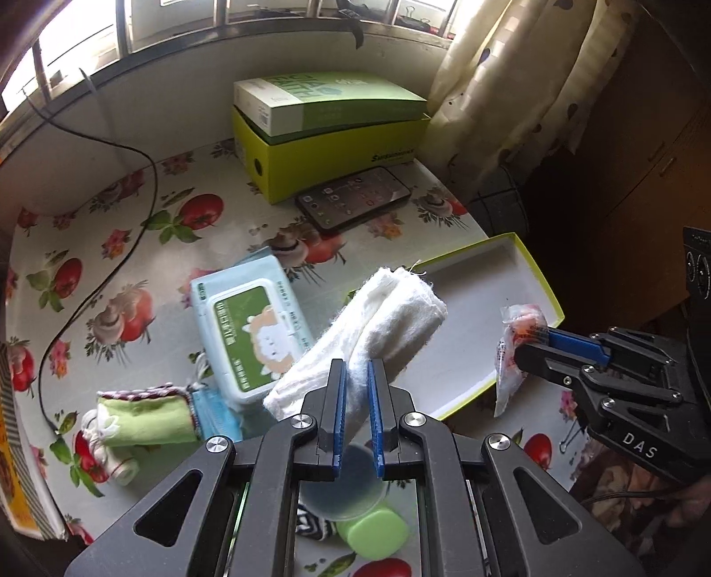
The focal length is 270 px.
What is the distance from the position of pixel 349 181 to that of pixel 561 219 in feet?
2.79

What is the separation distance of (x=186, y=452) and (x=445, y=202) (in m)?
0.49

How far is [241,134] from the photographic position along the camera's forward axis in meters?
0.31

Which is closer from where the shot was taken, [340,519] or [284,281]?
[340,519]

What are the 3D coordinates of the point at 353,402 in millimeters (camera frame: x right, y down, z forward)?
(0, 48, 119)

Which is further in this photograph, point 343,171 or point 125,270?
point 343,171

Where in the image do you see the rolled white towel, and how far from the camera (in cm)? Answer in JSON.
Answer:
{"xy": [377, 319], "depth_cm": 12.7}

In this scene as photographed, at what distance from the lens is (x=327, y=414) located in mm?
86

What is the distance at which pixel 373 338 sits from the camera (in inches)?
4.89

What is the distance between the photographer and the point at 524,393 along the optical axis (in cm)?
29.5

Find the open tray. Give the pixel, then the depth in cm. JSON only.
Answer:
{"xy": [540, 284], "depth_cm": 33.9}

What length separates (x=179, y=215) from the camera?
312mm

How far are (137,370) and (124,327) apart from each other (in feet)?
0.18

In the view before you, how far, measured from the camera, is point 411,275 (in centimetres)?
13.4

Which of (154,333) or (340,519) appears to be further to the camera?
(154,333)

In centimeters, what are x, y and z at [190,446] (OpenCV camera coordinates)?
(-16.1, 14.7, 20.6)

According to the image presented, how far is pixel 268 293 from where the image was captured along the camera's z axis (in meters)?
0.22

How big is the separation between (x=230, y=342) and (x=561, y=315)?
41.6cm

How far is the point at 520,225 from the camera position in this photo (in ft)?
2.28
